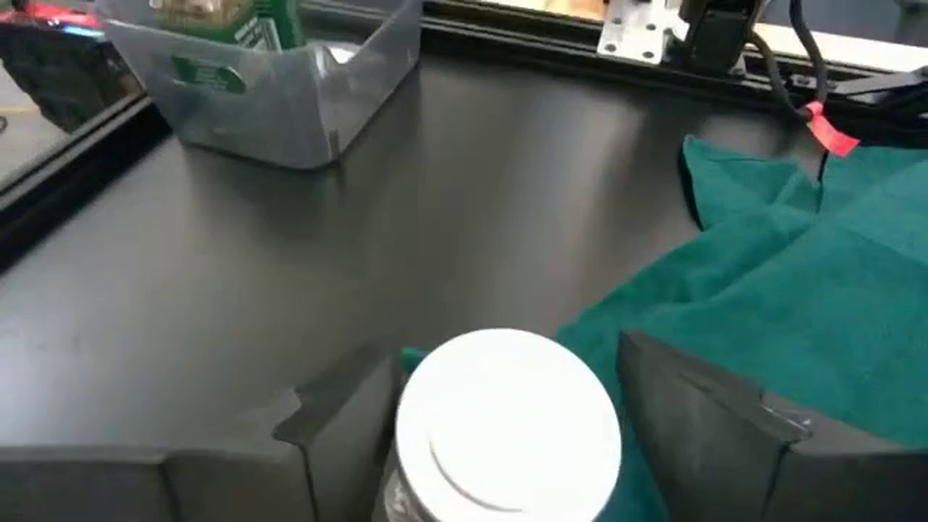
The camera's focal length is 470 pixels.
Closer to the jaws, the green cloth at pixel 788,296 or is it the white-capped jar at pixel 511,440?
A: the white-capped jar
B: the green cloth
A

